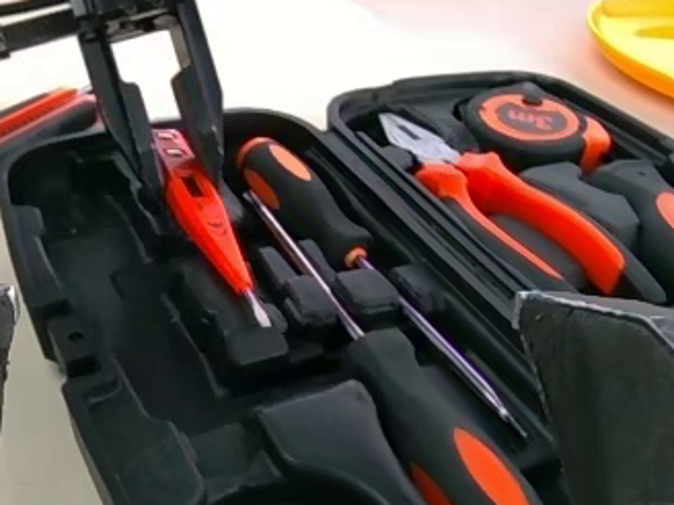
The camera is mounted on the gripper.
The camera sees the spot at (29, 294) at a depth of 24.4 centimeters.
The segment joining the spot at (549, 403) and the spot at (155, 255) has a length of 22.0 centimeters.
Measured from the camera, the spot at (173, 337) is 26.6 centimeters away.
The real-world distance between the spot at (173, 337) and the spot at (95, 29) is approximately 10.9 centimeters.
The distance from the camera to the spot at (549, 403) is 10.1 centimeters.
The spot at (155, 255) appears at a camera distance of 30.0 centimeters.
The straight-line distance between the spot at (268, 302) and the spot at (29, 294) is 7.7 centimeters.
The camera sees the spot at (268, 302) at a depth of 26.8 centimeters.
